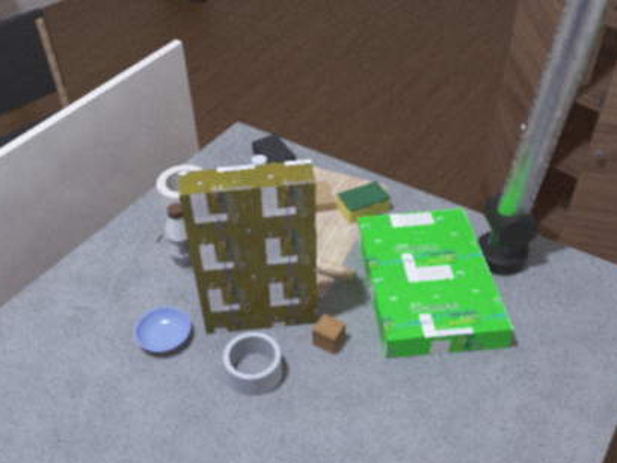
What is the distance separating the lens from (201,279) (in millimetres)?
1068

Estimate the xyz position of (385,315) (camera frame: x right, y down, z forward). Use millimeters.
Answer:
(128, 141, 1123)

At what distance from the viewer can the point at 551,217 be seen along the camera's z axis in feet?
8.780

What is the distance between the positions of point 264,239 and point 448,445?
41.4 centimetres

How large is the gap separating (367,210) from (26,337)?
689 mm

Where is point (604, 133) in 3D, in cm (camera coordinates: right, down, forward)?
(87.4, -29.0, 203.6)

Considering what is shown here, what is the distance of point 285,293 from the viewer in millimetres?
1114

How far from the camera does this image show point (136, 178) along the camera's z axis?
5.410 ft

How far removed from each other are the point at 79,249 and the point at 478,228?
0.800m

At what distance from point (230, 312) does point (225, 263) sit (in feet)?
0.397

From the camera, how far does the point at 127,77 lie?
149.6 centimetres

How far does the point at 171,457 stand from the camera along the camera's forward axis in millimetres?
994

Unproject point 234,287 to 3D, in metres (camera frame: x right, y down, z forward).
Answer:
(-0.121, 0.091, 1.089)

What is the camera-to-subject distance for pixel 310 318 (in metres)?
1.167

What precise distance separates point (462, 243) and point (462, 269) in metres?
0.066

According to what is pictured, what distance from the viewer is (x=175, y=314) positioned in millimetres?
1178

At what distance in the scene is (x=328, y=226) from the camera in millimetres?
1360
